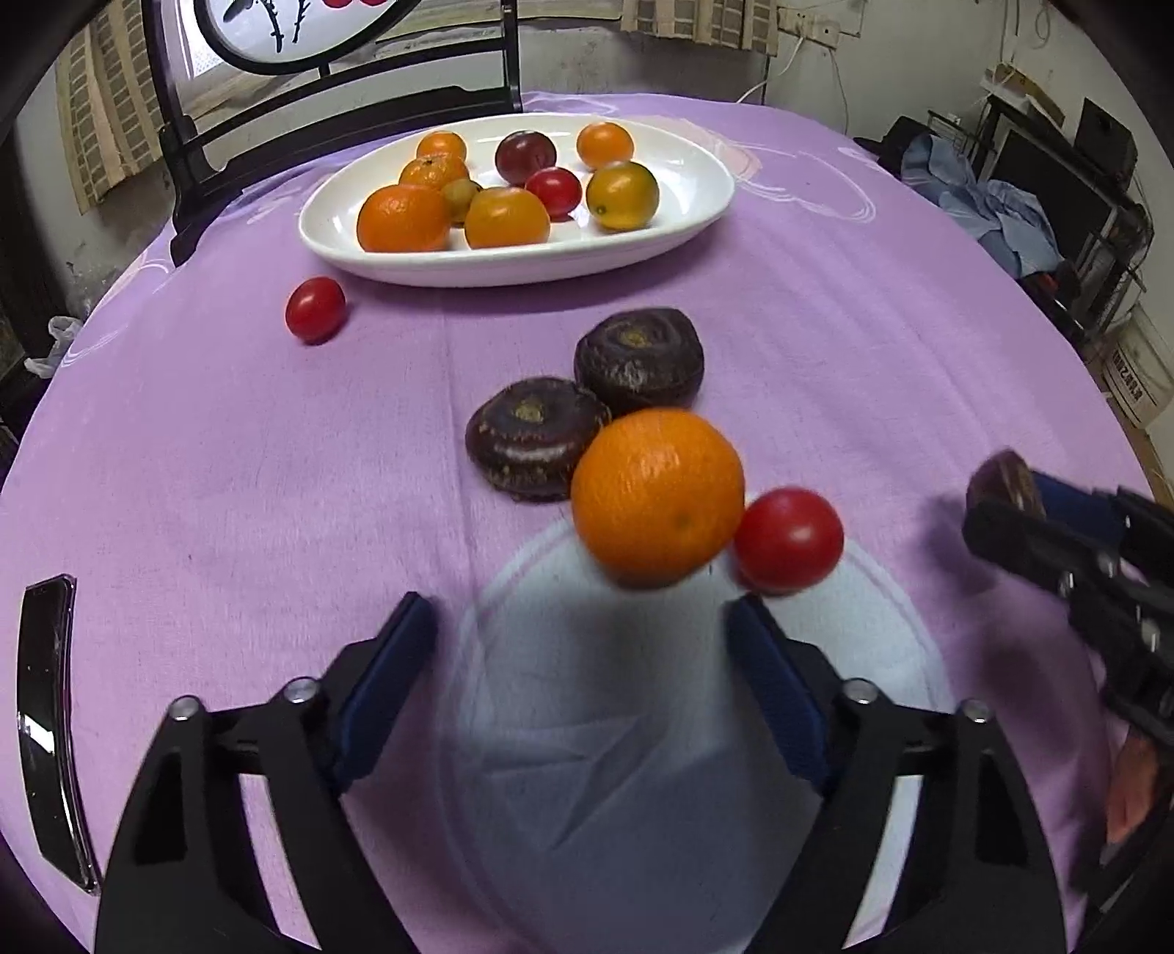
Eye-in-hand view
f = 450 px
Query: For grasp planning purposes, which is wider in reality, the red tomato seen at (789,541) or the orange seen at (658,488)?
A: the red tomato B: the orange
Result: B
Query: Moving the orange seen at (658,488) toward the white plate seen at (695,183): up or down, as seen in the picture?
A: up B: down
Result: A
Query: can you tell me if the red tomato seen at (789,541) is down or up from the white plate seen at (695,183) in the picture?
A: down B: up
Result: A
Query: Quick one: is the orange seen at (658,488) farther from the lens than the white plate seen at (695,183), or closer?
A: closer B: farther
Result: A
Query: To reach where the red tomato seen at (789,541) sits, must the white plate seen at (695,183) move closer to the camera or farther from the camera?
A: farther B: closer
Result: B
